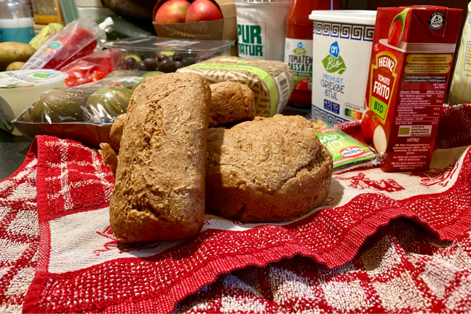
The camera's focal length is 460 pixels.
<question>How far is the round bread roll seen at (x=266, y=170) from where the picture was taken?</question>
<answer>roughly 0.366 meters</answer>
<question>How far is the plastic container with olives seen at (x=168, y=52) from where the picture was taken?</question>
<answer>roughly 0.687 meters</answer>
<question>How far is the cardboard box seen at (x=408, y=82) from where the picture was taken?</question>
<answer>roughly 0.422 meters</answer>
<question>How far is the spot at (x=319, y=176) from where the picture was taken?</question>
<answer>roughly 0.381 meters</answer>
